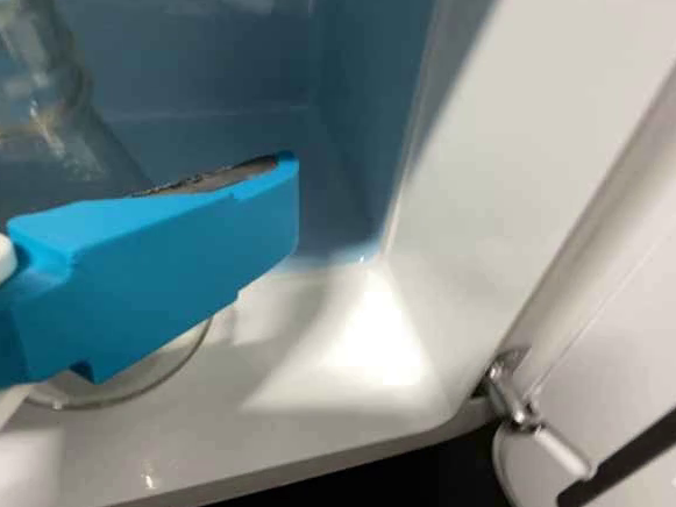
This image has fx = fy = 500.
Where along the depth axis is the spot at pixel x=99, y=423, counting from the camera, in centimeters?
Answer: Maybe 17.8 centimeters.
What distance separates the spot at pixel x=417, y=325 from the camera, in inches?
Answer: 8.1 inches from the camera.
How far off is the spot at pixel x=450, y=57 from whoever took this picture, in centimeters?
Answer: That's 15.2 centimeters.
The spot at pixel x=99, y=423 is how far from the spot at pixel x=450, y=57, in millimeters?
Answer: Roughly 168 millimeters in a straight line.
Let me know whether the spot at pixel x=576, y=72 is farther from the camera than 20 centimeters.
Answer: Nope.
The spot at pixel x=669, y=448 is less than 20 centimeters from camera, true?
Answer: Yep.
